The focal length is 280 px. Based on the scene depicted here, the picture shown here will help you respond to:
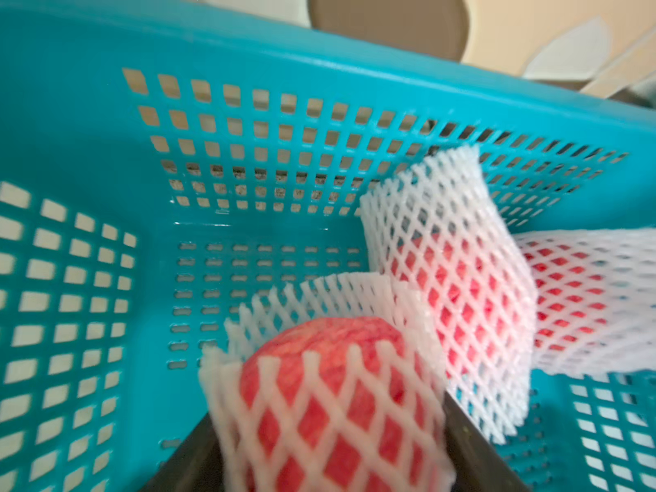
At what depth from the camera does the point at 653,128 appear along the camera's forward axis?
13.7 cm

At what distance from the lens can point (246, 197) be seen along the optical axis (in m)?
0.160

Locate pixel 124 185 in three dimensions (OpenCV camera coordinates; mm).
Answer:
(-97, -27, 134)

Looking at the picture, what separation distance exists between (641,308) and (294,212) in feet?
0.588

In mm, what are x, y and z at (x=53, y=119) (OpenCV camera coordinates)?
(-101, -44, 104)

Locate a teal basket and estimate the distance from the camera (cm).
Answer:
(71,128), 10.8 cm

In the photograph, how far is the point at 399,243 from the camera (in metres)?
0.142

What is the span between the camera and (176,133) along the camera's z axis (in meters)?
0.119

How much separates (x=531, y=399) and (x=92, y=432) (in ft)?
0.879

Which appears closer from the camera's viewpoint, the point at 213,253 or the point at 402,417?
the point at 402,417

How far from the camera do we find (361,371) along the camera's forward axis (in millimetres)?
68

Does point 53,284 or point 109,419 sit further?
point 109,419

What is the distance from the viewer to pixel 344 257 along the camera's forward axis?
19.3cm

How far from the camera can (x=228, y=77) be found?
3.91 inches

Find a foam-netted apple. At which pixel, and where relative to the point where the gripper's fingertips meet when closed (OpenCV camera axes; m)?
(326, 375), offset (-0.003, -0.020, -0.028)

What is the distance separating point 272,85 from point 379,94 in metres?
0.042

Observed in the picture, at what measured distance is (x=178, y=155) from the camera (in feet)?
0.423

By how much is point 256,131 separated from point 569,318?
175 mm

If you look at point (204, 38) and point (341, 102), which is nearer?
point (204, 38)
